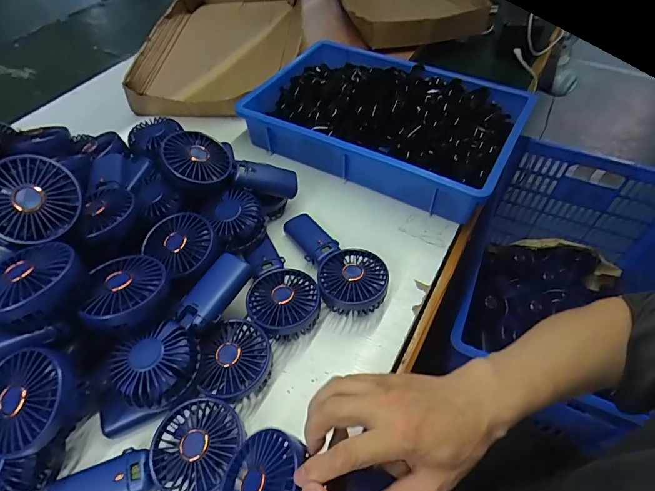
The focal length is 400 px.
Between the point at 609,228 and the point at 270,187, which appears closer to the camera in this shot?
the point at 270,187

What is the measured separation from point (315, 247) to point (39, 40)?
1.140 metres

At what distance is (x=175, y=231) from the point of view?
0.467 meters

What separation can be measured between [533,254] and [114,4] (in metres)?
1.534

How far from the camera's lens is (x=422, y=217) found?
609mm

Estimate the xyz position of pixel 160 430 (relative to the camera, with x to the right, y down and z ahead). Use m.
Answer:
(-0.161, 0.179, 0.382)

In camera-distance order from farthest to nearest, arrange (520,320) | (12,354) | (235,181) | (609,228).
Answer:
(609,228)
(520,320)
(235,181)
(12,354)

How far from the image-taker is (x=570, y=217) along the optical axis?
45.17 inches

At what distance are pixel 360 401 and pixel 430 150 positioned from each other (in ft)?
1.364

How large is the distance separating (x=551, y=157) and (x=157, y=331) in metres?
1.039

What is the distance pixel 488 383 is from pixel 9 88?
1.226 meters

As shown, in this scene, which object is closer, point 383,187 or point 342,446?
point 342,446

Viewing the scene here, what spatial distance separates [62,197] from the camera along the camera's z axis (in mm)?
401

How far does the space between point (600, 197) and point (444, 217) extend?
30.72 inches

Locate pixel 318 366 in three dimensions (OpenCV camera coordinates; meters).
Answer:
(-0.011, 0.140, 0.460)

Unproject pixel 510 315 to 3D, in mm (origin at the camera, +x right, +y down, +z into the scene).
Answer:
(408, 157, 886)

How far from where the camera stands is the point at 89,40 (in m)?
1.134

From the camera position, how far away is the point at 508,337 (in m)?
0.886

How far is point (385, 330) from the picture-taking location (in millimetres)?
489

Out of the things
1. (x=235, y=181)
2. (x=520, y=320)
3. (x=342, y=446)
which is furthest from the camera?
(x=520, y=320)

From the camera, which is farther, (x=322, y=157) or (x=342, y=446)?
(x=322, y=157)

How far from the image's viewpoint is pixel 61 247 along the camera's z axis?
37.9cm

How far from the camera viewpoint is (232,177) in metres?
0.539
